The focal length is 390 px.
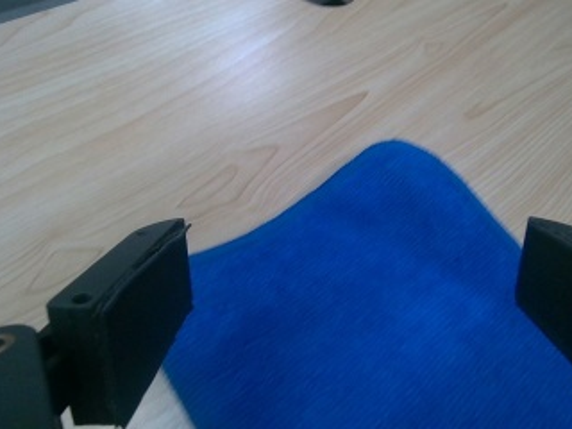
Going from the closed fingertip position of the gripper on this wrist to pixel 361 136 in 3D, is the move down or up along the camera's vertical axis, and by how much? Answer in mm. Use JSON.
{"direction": "up", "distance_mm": 52}

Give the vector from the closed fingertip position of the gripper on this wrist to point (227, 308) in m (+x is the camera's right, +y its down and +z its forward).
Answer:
(-0.041, 0.031, 0.048)

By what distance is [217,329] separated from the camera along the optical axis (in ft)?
0.511

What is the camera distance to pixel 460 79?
250 millimetres

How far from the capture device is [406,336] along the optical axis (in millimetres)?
155

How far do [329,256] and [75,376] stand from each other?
122 mm

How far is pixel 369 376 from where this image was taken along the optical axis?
148 millimetres

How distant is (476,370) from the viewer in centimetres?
14.7

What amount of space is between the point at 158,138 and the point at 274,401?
5.68 inches

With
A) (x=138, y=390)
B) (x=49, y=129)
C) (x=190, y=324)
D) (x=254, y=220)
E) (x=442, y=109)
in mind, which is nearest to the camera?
(x=138, y=390)

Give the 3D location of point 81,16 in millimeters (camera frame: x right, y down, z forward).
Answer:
(-136, -132, 267)

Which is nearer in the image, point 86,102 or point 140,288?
point 140,288

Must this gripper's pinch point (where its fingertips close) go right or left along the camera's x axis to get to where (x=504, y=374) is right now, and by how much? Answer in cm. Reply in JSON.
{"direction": "right", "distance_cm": 6.8}

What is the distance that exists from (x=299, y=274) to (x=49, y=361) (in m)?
0.115

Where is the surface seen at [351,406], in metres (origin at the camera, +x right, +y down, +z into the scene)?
(0.024, 0.072, 0.143)

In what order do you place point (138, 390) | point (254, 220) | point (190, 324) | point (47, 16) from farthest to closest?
point (47, 16) > point (254, 220) > point (190, 324) > point (138, 390)

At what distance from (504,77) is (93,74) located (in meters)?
0.264

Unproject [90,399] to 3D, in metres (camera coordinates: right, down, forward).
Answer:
(-0.033, 0.031, 0.067)

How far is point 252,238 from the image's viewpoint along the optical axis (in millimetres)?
178

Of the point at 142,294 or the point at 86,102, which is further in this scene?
the point at 86,102

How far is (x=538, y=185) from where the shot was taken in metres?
0.204

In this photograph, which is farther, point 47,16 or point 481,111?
point 47,16

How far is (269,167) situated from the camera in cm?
20.4

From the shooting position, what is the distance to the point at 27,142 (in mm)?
207

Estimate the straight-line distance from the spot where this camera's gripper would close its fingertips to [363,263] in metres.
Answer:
0.064

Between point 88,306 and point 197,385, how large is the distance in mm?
96

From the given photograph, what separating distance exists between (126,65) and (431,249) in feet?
0.681
